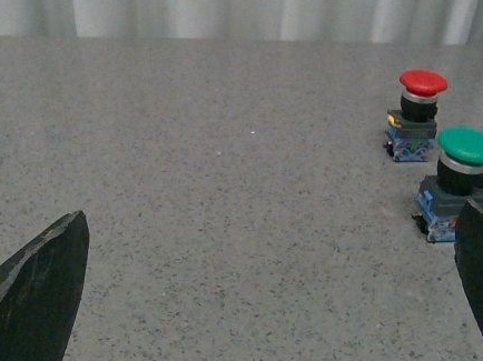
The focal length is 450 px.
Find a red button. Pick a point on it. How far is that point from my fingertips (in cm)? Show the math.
Where the fingertips would meet: pixel (268, 209), depth: about 10.2 cm
Red button: pixel (420, 82), depth: about 36.7 cm
Forward = object depth - fingertip depth = 36.7 - 10.2 = 26.5 cm
Right of the fingertips: about 15.3 cm
Down from the fingertips: about -5.7 cm
Distance = sqrt(forward^2 + right^2 + down^2) = sqrt(26.5^2 + 15.3^2 + (-5.7)^2) = 31.1 cm
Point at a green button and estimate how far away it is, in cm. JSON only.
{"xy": [466, 144], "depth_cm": 28.3}
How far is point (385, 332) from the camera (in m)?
0.25
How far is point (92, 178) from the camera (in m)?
0.37
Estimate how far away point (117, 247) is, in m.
0.30
